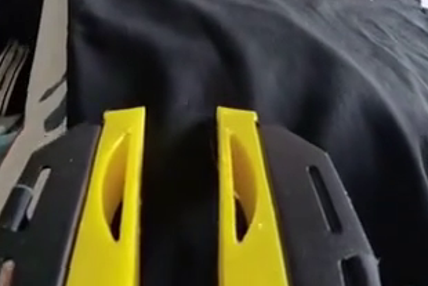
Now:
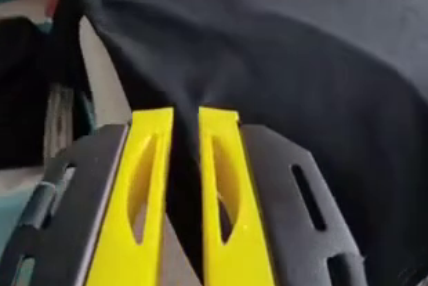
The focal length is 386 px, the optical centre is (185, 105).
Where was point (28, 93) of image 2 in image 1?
out of view
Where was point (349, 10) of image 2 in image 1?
[328, 27]
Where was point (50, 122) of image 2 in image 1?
out of view
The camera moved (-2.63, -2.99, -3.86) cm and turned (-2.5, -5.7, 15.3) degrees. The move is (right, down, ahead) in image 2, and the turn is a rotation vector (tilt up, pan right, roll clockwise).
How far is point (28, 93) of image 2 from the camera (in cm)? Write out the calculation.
Same point in image 1: out of view, so can't triangulate
Depth ≈ 72.4 cm
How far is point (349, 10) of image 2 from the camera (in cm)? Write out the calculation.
Same point in image 1: (328, 27)
Lens distortion: too large to triangulate
Depth ≈ 38.0 cm
